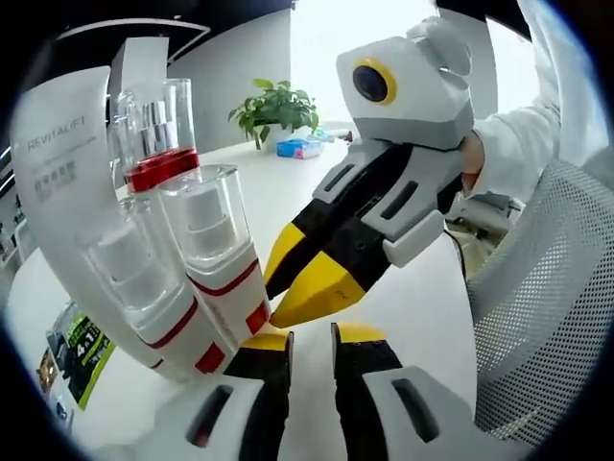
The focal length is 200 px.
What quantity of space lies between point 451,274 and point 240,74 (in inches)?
117.31

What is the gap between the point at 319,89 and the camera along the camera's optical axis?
1921mm

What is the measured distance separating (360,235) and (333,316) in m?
0.09

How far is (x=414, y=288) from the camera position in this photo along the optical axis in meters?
0.17

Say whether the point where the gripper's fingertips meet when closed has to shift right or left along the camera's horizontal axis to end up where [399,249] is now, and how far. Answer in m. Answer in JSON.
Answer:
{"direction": "right", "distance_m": 0.040}

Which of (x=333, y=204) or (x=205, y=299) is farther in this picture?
(x=333, y=204)

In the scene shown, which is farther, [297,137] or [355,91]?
[297,137]

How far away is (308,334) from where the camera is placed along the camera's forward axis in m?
0.14

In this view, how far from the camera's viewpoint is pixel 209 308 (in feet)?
0.23

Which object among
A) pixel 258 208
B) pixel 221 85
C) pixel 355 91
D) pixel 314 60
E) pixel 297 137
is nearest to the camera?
pixel 355 91

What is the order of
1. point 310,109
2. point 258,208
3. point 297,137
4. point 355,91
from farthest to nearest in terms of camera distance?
1. point 310,109
2. point 297,137
3. point 258,208
4. point 355,91

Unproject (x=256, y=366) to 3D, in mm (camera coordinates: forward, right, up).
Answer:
(66, -22, -54)

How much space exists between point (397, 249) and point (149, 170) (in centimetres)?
11.2

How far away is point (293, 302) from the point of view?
90mm

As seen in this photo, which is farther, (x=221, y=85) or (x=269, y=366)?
(x=221, y=85)

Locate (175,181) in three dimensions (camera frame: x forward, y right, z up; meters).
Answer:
(0.070, -0.058, 0.020)

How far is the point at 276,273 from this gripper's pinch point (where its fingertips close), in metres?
0.03

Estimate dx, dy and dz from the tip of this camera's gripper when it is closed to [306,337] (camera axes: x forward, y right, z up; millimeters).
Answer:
(11, -1, -28)

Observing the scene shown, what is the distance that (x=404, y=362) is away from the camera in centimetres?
11.0

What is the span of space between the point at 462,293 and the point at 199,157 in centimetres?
120.3

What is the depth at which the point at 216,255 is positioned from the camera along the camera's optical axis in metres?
0.07

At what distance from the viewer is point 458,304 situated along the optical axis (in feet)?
0.48

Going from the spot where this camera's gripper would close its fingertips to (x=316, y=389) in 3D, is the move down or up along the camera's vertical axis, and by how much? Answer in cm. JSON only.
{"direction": "down", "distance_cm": 5.0}

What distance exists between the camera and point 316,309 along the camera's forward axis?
88 mm

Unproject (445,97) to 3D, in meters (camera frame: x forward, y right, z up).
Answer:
(0.064, 0.064, 0.063)

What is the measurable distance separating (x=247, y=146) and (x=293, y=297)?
3.995 feet

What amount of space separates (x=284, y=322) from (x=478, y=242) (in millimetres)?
1937
